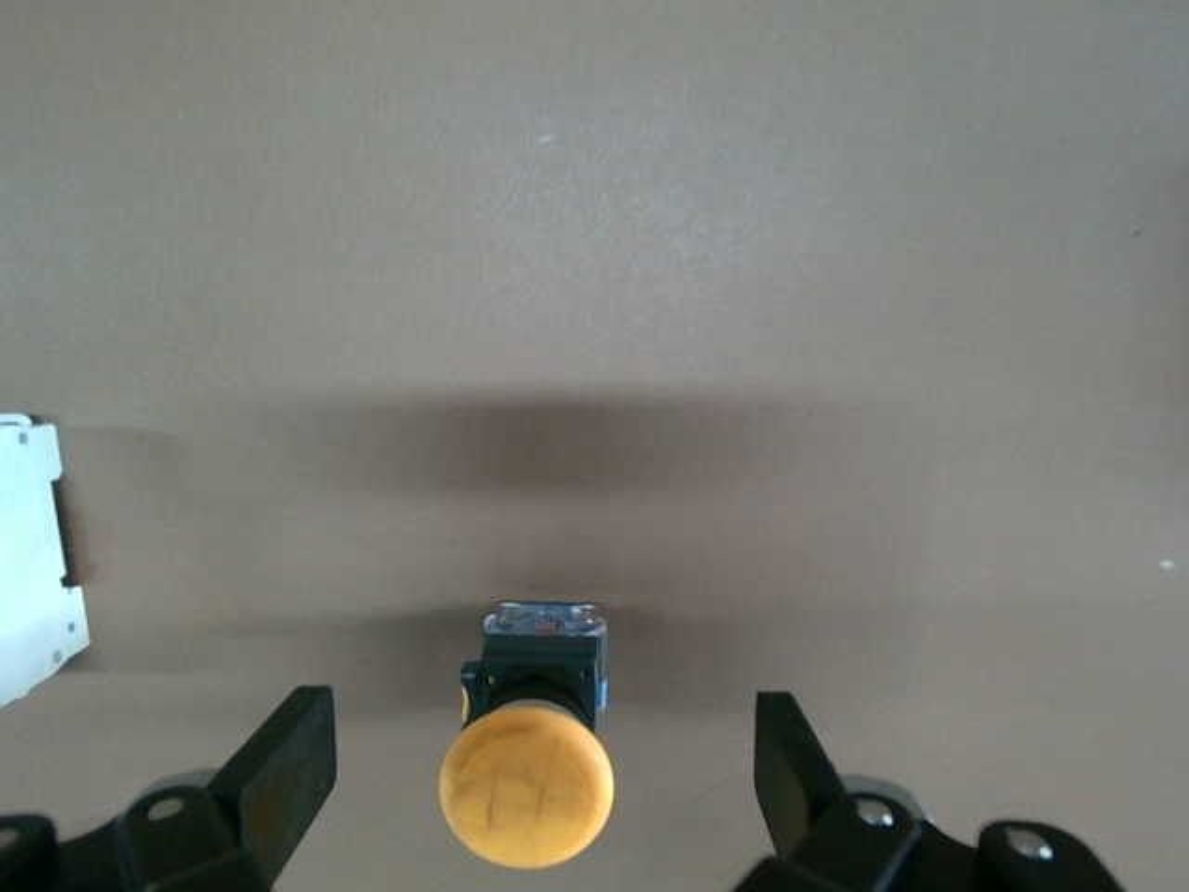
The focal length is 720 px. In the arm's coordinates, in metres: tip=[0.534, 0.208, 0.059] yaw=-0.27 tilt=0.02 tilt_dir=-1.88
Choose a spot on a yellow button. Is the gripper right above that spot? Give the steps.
Yellow button: pixel (526, 790)
Where the gripper would land: (551, 710)
Gap right in the picture ≈ -0.005 m
Gap up in the picture ≈ -0.014 m
Picture right, in the arm's axes = (cos(yaw), sin(yaw)) = (cos(-0.27), sin(-0.27)) = (0.964, -0.267)
Picture up, in the arm's axes = (-sin(yaw), cos(yaw)) = (0.267, 0.964)
Move = gap right × picture right + gap up × picture up = -0.005 × (0.964, -0.267) + (-0.014) × (0.267, 0.964) = (-0.009, -0.012) m
Goal = tip + move = (0.534, 0.208) + (-0.009, -0.012) = (0.525, 0.196) m
Length of the move = √((-0.009)² + (-0.012)²) = 0.015 m
Lined up (within 0.02 m)? 0.015 < 0.02, so yes
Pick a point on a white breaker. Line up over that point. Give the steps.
White breaker: pixel (30, 560)
Where the gripper would land: (551, 710)
Gap right in the picture ≈ -0.156 m
Gap up in the picture ≈ 0.022 m
Picture right, in the arm's axes = (cos(yaw), sin(yaw)) = (cos(-0.27), sin(-0.27)) = (0.964, -0.267)
Picture up, in the arm's axes = (-sin(yaw), cos(yaw)) = (0.267, 0.964)
Move = gap right × picture right + gap up × picture up = -0.156 × (0.964, -0.267) + 0.022 × (0.267, 0.964) = (-0.145, 0.063) m
Goal = tip + move = (0.534, 0.208) + (-0.145, 0.063) = (0.389, 0.271) m
Length of the move = √((-0.145)² + 0.063²) = 0.158 m
Lined up before the move (within 0.02 m)? 0.158 ≥ 0.02, so no
